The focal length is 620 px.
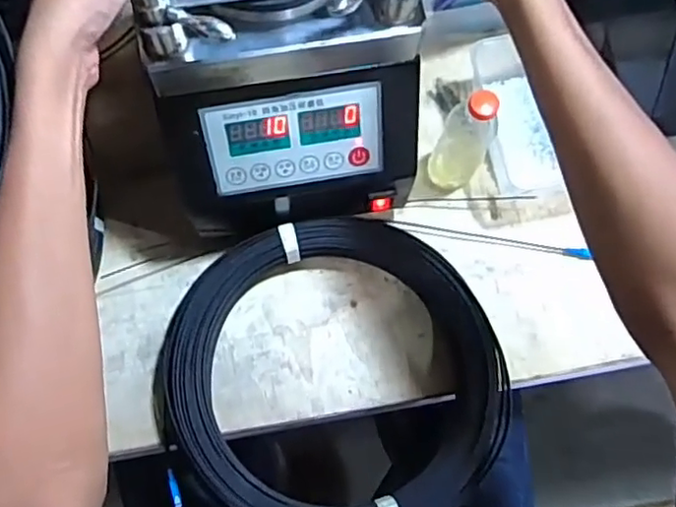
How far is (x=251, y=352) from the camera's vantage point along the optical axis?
2.078 ft

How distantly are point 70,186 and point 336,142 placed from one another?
249 millimetres

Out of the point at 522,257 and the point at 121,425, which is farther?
the point at 522,257

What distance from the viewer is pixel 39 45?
367 millimetres

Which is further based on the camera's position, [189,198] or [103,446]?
[189,198]

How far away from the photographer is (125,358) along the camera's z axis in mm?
623

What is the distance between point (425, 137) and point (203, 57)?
0.332 m

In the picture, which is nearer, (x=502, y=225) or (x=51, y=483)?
(x=51, y=483)

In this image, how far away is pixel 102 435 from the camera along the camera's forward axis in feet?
1.194

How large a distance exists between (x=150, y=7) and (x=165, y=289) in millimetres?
315

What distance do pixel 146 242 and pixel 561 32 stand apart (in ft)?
1.499

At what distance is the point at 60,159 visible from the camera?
369 millimetres

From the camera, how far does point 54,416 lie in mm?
331

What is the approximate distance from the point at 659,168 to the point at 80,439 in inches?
14.86

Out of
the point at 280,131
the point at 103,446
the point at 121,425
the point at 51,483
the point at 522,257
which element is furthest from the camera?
the point at 522,257

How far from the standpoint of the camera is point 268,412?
0.617 metres

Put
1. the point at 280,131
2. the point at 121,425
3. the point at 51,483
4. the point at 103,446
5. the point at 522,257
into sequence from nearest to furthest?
the point at 51,483 → the point at 103,446 → the point at 280,131 → the point at 121,425 → the point at 522,257

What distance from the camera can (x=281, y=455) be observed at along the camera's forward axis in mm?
1068

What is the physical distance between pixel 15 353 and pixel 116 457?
0.301 m

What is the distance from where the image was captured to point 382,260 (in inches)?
25.00

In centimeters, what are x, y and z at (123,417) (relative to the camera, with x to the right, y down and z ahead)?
(-21.7, 16.6, 60.9)

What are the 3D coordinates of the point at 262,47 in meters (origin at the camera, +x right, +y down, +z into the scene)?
(-0.057, -0.155, 0.470)

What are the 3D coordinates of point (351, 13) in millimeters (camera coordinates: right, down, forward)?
(10, -175, 459)
